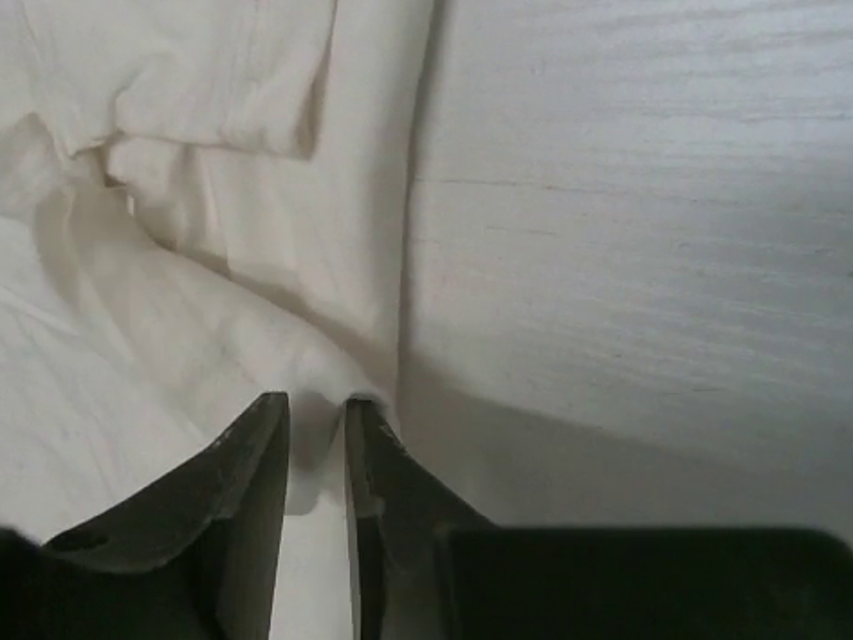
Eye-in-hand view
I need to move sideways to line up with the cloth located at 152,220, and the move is five centimetres to the left.
